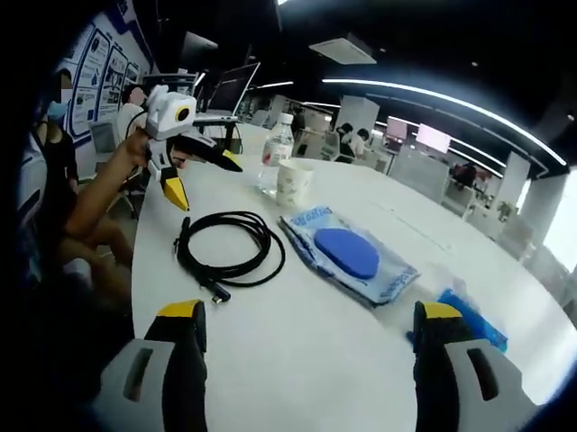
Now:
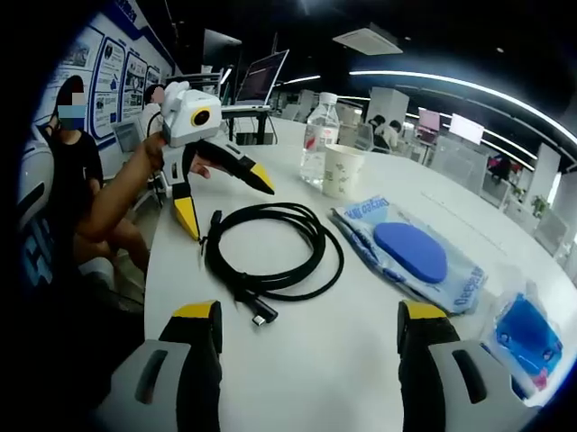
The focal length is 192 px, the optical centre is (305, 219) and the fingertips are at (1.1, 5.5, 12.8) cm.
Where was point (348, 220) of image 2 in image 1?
[292, 226]
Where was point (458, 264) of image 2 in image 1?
[391, 263]
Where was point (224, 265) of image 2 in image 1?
[193, 260]
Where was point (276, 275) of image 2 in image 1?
[231, 267]
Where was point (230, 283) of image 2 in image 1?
[196, 274]
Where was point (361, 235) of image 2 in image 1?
[302, 238]
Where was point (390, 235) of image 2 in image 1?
[328, 239]
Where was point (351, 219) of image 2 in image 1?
[295, 225]
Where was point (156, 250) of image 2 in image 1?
[138, 248]
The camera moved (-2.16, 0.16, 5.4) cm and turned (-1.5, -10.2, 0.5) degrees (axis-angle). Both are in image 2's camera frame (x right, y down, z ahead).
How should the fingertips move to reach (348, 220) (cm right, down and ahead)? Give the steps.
Same point in image 1: (292, 226)
Lens distortion: small
With the camera's turn undone = (292, 226) rotated by (1.5, 10.2, -0.5) degrees = (326, 221)
Shift in x = 326 − 348 = -22 px
Pixels from centre = 326 − 305 = 21 px
Depth = (focal length × move right − pixels from centre × move ahead) ÷ shift = (192 × (-2.16) − 21 × 5.4) ÷ (-22) = (-414.72 − 113.4) ÷ (-22) = -528.12 ÷ (-22) = 24.0 cm
Right of the camera = (x − centre x) × depth ÷ focal length = (348 − 305) × 24.0 ÷ 192 = 5.4 cm
Down from the camera = (y − centre y) × depth ÷ focal length = (220 − 219) × 24.0 ÷ 192 = 0.1 cm
From the fingertips = (right, down, depth) − fingertips = (5.4, 0.1, 24.0) − (1.1, 5.5, 12.8) = (4.3, -5.4, 11.2) cm
Would the fingertips close on that exact spot? no
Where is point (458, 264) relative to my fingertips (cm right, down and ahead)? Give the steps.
Same point in image 1: (391, 263)
Lens distortion: too large to triangulate
Estimated depth ≈ 17.8 cm
Right of the camera ≈ 19.1 cm
Down from the camera ≈ 5.5 cm
From the fingertips = (right, down, depth) − fingertips = (19.1, 5.5, 17.8) − (1.1, 5.5, 12.8) = (18.0, 0.0, 5.0) cm
Would the fingertips close on that exact spot? no
